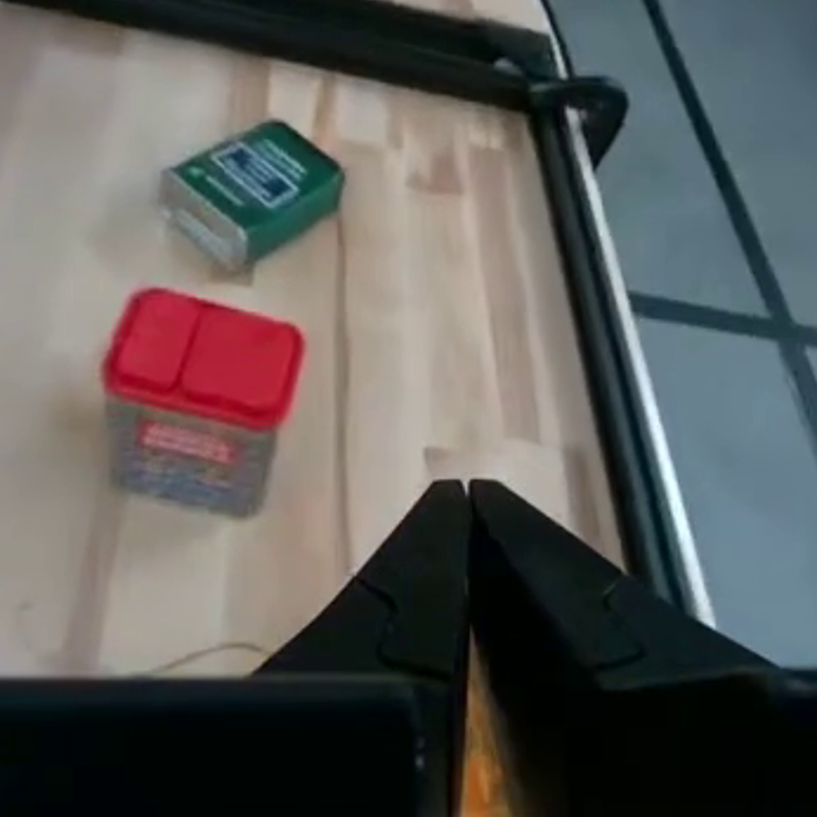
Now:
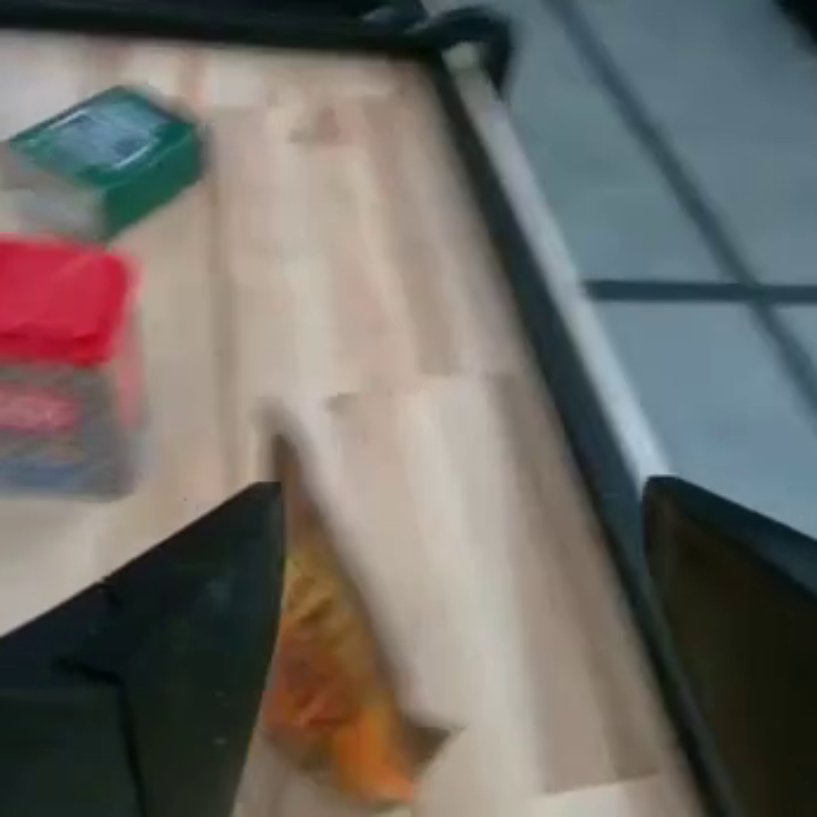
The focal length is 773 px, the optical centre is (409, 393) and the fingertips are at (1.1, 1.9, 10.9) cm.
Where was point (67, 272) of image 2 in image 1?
[257, 344]
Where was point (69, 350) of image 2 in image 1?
[253, 416]
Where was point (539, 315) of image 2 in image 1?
[614, 398]
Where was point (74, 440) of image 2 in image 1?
[228, 471]
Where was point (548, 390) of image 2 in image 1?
[608, 463]
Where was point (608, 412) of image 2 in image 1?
[662, 501]
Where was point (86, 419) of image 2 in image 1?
[244, 460]
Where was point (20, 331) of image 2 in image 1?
[216, 395]
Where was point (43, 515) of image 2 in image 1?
[187, 522]
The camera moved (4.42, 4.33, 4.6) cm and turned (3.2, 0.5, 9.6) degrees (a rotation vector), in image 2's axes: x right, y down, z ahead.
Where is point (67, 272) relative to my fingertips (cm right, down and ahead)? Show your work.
Same point in image 1: (257, 344)
Lens distortion: small
With the camera's turn undone = (257, 344) rotated by (-3.2, -0.5, -9.6) degrees = (248, 414)
Disparity in x = 248 - 67 = 181 px
Pixels from centre = 248 - 409 = -161 px
Depth = (focal length * move right - pixels from centre * move ahead) / disparity = (773 * 4.42 - (-161) * 4.6) / 181 = (3416.66 - (-740.6)) / 181 = 4157.26 / 181 = 23.0 cm
Right of the camera = (x - centre x) * depth / focal length = (67 - 409) * 23.0 / 773 = -10.2 cm
Down from the camera = (y - centre y) * depth / focal length = (272 - 393) * 23.0 / 773 = -3.6 cm
Offset = (right, down, depth) - fingertips = (-10.2, -3.6, 23.0) - (1.1, 1.9, 10.9) = (-11.3, -5.5, 12.1) cm
Would closing now pinch that exact spot? no
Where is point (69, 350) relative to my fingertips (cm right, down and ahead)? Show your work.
Same point in image 1: (253, 416)
Lens distortion: small
With the camera's turn undone = (253, 416) rotated by (-3.2, -0.5, -9.6) degrees = (255, 486)
Disparity in x = 255 - 69 = 186 px
Pixels from centre = 255 - 409 = -154 px
Depth = (focal length * move right - pixels from centre * move ahead) / disparity = (773 * 4.42 - (-154) * 4.6) / 186 = (3416.66 - (-708.4)) / 186 = 4125.06 / 186 = 22.2 cm
Right of the camera = (x - centre x) * depth / focal length = (69 - 409) * 22.2 / 773 = -9.8 cm
Down from the camera = (y - centre y) * depth / focal length = (350 - 393) * 22.2 / 773 = -1.2 cm
Offset = (right, down, depth) - fingertips = (-9.8, -1.2, 22.2) - (1.1, 1.9, 10.9) = (-10.9, -3.1, 11.3) cm
Would closing now pinch that exact spot? no
